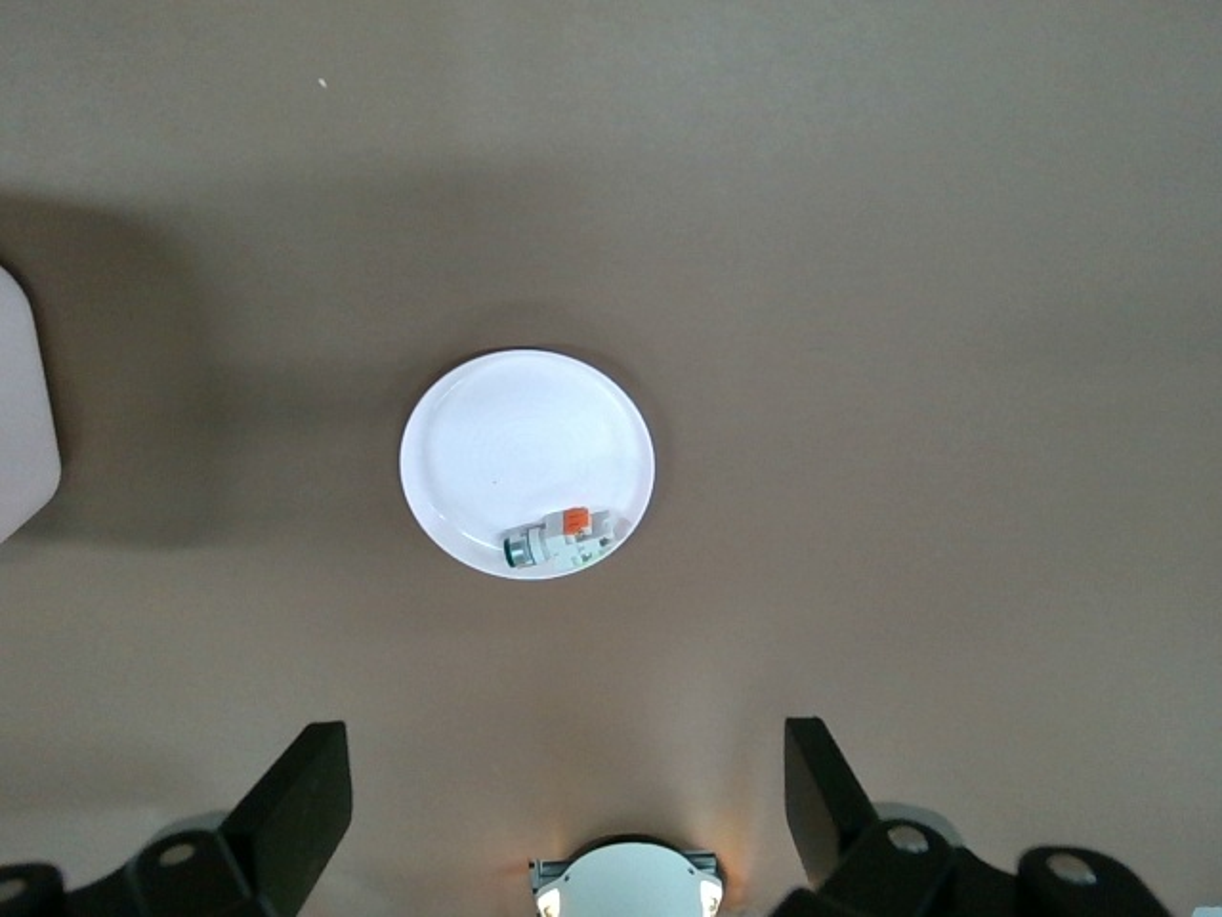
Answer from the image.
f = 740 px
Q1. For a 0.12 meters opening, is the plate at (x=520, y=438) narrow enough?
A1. no

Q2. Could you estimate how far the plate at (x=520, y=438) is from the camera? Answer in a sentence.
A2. I'd say 0.543 meters.

